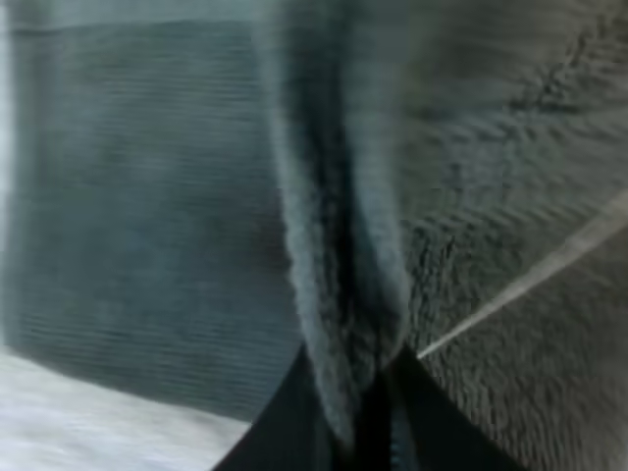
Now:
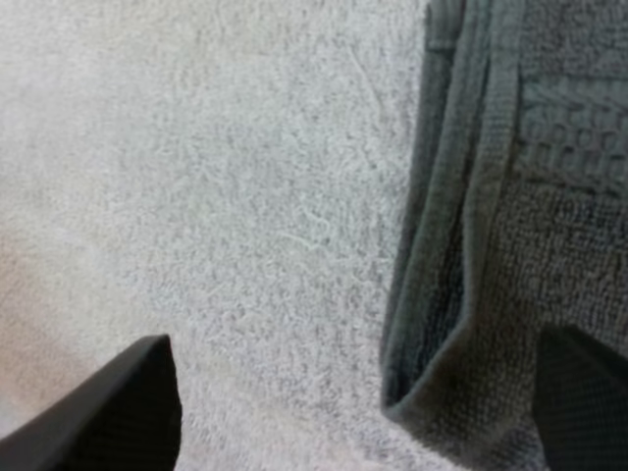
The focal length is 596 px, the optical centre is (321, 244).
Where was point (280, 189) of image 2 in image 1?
out of view
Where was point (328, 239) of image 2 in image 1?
out of view
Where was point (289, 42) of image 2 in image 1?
out of view
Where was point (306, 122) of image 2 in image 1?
out of view
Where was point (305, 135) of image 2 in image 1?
out of view
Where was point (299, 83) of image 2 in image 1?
out of view
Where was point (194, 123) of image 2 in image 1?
out of view
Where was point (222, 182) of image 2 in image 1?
out of view
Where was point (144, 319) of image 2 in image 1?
out of view
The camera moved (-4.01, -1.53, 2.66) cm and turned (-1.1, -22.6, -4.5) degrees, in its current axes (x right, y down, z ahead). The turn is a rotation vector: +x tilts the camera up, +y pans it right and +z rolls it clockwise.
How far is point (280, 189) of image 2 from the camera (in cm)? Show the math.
In image 1: out of view, so can't triangulate
Depth: about 22.9 cm
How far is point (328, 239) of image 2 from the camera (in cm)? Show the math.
In image 1: out of view, so can't triangulate
Depth: about 21.9 cm
